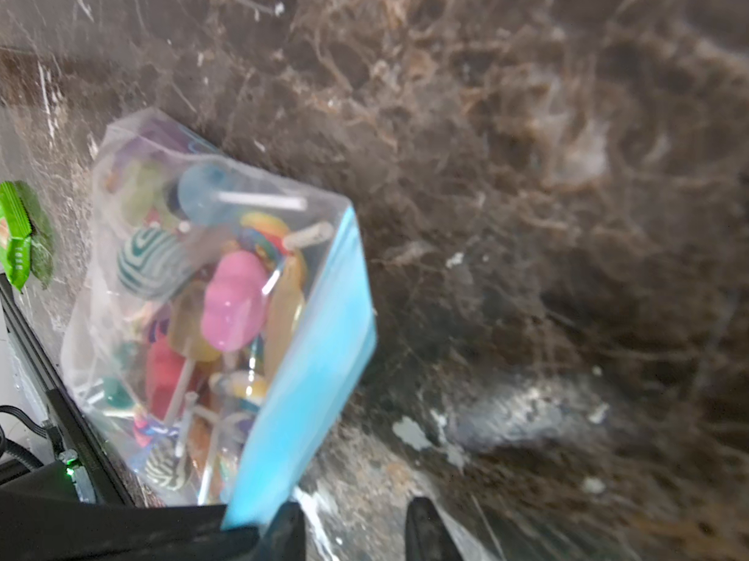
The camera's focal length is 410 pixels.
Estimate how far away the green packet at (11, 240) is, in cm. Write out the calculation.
True size ≈ 8.0 cm
Edge pixels: (10, 282), (13, 183)
Size in pixels = sqrt((13 - 10)^2 + (282 - 183)^2) = 99 px
Distance from the camera = focal length * true size / size in pixels = 410 * 8.0 / 99 = 33.1 cm
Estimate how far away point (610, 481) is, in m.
0.073
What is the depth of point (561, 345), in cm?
7.4
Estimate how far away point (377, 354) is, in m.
0.105
